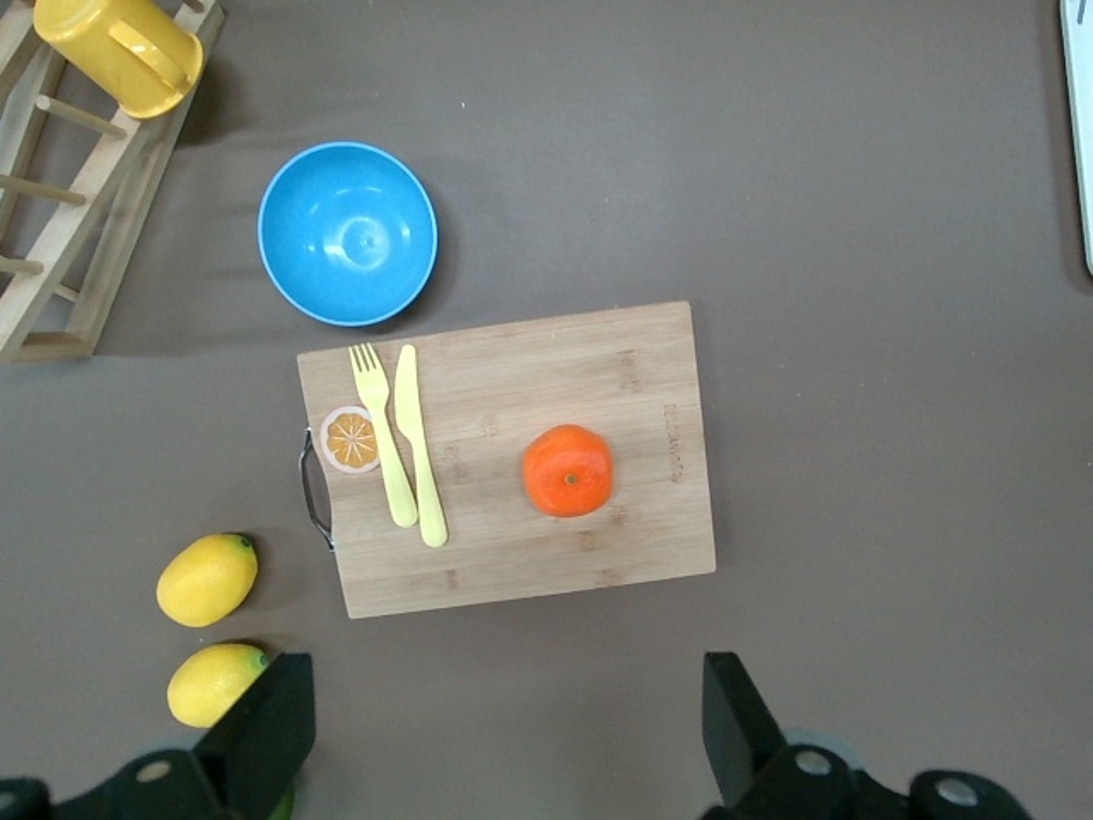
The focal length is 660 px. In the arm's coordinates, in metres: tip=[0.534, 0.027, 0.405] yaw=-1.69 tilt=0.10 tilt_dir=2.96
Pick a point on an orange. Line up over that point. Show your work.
Orange: at (567, 470)
Going straight down, the gripper lands at: (542, 403)
Offset right in the picture ≈ 0.019 m
Offset up in the picture ≈ -0.042 m
Picture right, in the arm's axes = (cos(yaw), sin(yaw)) = (cos(-1.69), sin(-1.69)) = (-0.119, -0.993)
Picture up, in the arm's axes = (-sin(yaw), cos(yaw)) = (0.993, -0.119)
Move = offset right × picture right + offset up × picture up = 0.019 × (-0.119, -0.993) + (-0.042) × (0.993, -0.119) = (-0.044, -0.014) m
Goal = tip + move = (0.534, 0.027) + (-0.044, -0.014) = (0.490, 0.013) m
Length of the move = √((-0.044)² + (-0.014)²) = 0.046 m
Already lined up (within 0.02 m)? 0.046 ≥ 0.02, so no
